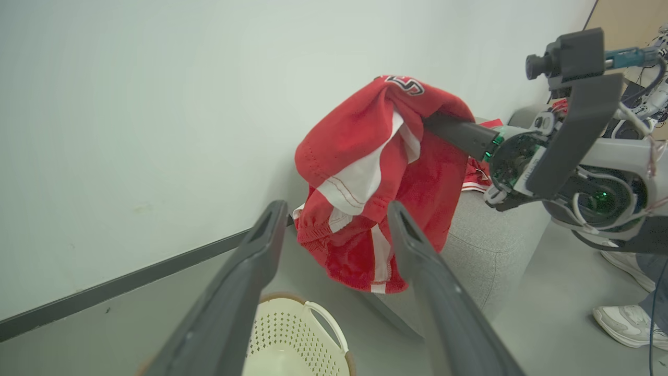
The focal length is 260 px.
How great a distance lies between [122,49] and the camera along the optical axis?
37.3 cm

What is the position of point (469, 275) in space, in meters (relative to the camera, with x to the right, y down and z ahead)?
(0.221, 0.124, 0.414)

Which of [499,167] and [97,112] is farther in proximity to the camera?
[97,112]

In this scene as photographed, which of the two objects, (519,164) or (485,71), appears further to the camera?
(485,71)

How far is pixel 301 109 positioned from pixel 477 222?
484 millimetres

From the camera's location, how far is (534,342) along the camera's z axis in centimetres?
64.1

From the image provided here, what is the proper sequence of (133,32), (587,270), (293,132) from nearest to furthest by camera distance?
1. (133,32)
2. (293,132)
3. (587,270)

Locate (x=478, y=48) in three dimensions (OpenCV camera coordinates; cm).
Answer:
(61.8, -66.1, 107.0)

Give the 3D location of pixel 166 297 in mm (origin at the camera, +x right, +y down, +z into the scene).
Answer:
(-400, 229, 580)

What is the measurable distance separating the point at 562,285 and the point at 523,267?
1.893 feet

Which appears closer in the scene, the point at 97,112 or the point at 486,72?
the point at 97,112

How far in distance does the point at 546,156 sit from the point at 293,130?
1.906 feet

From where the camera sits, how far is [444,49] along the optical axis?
0.914 meters

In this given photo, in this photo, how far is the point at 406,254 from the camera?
0.091 m

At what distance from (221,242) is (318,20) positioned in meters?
0.609

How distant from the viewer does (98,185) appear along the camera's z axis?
44.2 centimetres

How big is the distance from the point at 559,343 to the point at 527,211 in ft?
1.427

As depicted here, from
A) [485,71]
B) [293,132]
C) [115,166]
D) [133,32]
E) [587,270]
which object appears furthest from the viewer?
[485,71]

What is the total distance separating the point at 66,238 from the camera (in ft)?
1.461

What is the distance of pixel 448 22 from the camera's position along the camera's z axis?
844mm

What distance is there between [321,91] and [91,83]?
465 millimetres

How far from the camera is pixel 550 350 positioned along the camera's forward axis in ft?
2.050

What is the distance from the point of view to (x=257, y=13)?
0.471 meters
